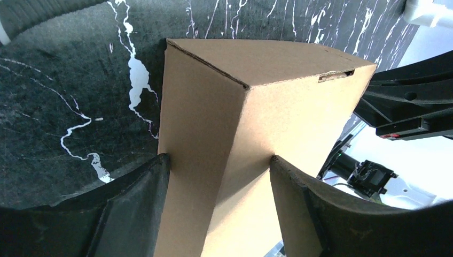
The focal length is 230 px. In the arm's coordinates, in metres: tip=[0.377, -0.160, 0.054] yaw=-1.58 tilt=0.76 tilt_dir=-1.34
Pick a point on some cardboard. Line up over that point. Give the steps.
Cardboard: at (260, 98)
Spot straight below the gripper: (218, 158)
Error right in the picture ≈ 0.000 m
Error up in the picture ≈ 0.057 m
Picture right, in the arm's axes = (cos(yaw), sin(yaw)) = (cos(-1.58), sin(-1.58)) = (-0.009, -1.000)
Picture up, in the arm's axes = (-sin(yaw), cos(yaw)) = (1.000, -0.009)
Move = error right × picture right + error up × picture up = 0.000 × (-0.009, -1.000) + 0.057 × (1.000, -0.009) = (0.057, -0.001) m
Goal = tip + move = (0.377, -0.160) + (0.057, -0.001) = (0.434, -0.161) m
Distance to move = √(0.057² + (-0.001)²) = 0.057 m
Already lined up (within 0.02 m)? 0.057 ≥ 0.02, so no
